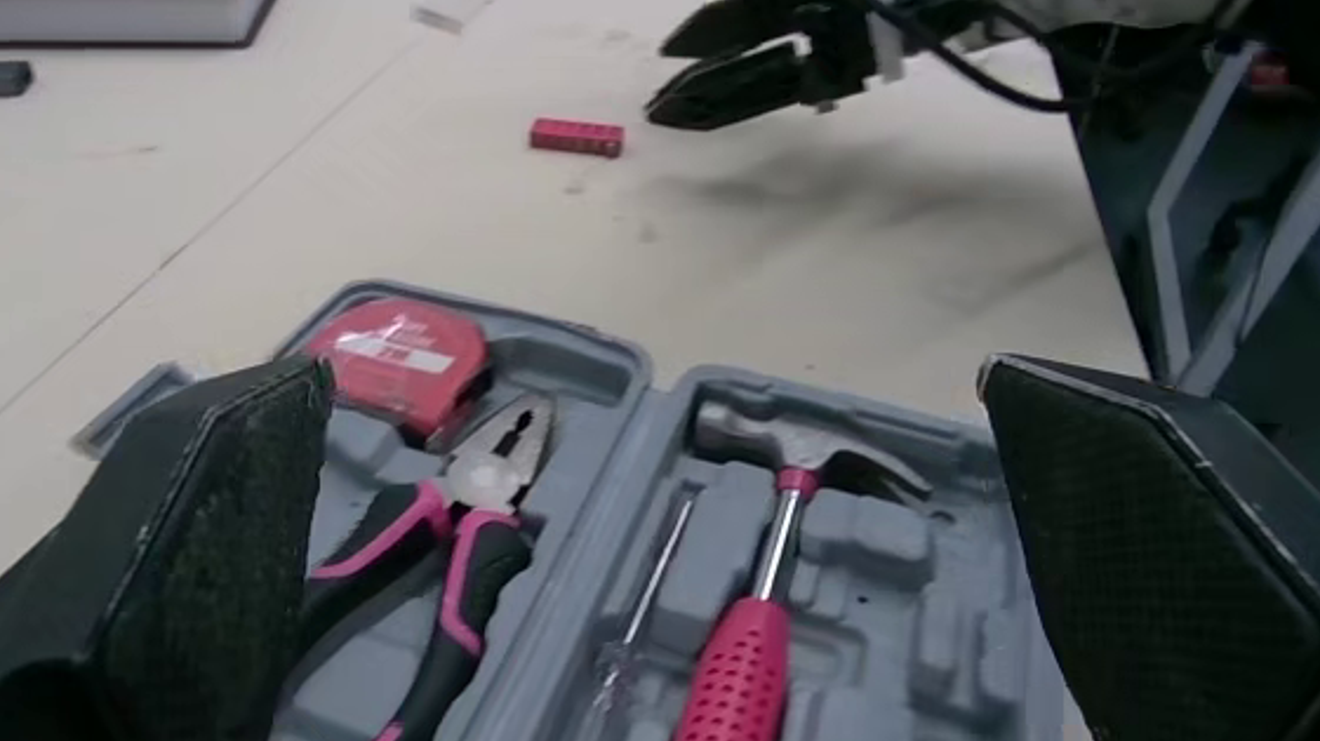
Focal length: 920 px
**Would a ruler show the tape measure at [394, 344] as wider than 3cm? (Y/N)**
Y.

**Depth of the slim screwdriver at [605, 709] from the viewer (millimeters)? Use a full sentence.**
The estimated depth of the slim screwdriver at [605, 709] from the camera is 219mm.

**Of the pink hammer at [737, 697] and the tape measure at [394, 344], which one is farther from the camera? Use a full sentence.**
Between the tape measure at [394, 344] and the pink hammer at [737, 697], the object deeper in the scene is the tape measure.

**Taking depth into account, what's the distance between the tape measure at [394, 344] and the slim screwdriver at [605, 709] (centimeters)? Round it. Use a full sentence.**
In the real scene, the tape measure at [394, 344] and the slim screwdriver at [605, 709] are separated by 14cm, point to point.

